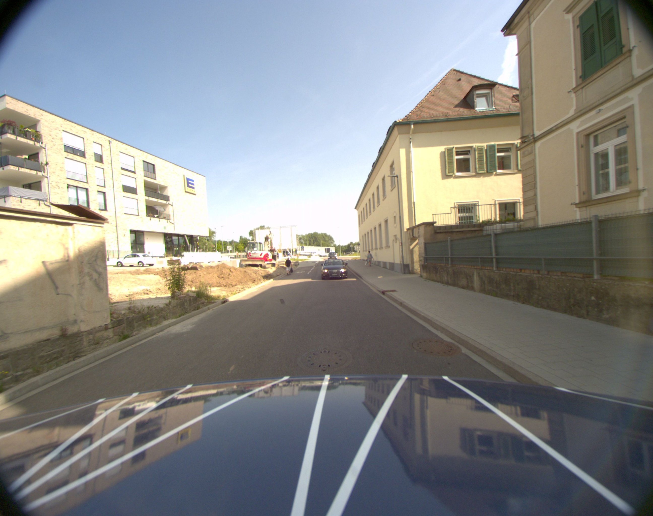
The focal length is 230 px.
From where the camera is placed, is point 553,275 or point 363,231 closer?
point 553,275

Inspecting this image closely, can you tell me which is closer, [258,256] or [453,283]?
[453,283]

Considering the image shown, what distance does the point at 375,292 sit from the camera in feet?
33.4

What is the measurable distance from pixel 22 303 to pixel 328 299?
7472mm

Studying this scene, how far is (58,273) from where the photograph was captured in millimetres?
3973

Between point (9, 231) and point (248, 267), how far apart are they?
56.6ft

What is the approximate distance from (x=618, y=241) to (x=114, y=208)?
43.3 m

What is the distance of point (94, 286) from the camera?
14.7 ft

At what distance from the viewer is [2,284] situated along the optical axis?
330cm

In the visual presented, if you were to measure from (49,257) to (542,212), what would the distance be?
13652 mm

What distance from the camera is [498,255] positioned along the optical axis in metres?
6.44

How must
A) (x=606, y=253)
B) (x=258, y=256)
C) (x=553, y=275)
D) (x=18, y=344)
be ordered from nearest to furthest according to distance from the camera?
(x=18, y=344) < (x=606, y=253) < (x=553, y=275) < (x=258, y=256)

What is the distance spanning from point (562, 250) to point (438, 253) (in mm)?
5475

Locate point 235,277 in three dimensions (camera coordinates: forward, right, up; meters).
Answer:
(14.97, -6.04, -1.12)

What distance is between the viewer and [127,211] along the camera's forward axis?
106 feet

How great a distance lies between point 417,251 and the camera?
544 inches

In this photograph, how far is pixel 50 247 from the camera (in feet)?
12.7

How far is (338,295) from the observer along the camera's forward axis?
394 inches

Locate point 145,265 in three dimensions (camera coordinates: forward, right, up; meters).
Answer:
(25.44, -20.17, -0.54)

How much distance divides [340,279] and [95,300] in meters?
12.8

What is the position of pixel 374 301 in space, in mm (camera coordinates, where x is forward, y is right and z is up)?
(8221, 1677, -1469)

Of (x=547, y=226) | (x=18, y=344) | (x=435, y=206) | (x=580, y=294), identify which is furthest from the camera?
(x=435, y=206)

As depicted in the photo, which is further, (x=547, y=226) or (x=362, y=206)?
(x=362, y=206)
